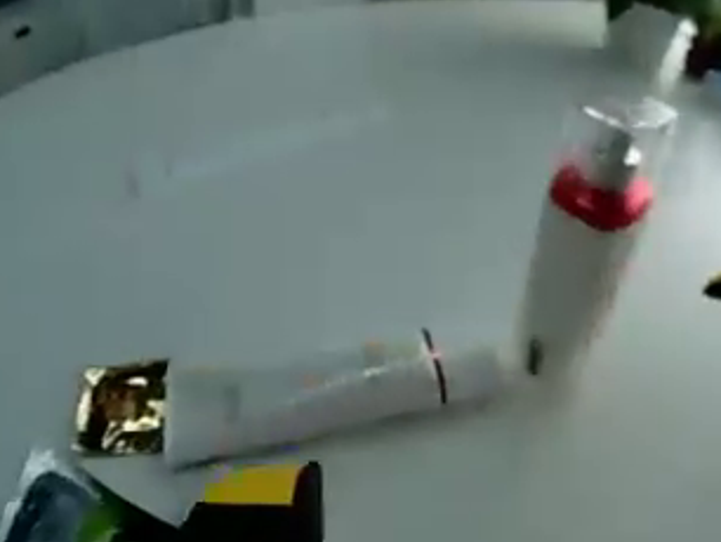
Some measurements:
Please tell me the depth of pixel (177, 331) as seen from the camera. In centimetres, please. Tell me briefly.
In this image, the depth of pixel (177, 331) is roughly 31 cm.
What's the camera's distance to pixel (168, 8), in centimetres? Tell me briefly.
The depth of pixel (168, 8) is 96 cm.
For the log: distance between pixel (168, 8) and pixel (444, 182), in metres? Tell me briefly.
Pixel (168, 8) and pixel (444, 182) are 0.90 m apart.
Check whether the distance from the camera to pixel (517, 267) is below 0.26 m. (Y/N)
N
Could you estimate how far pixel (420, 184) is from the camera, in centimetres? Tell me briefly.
From where the picture was taken, pixel (420, 184) is about 43 cm away.
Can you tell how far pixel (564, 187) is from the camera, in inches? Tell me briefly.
From the viewpoint of this photo, pixel (564, 187) is 7 in away.
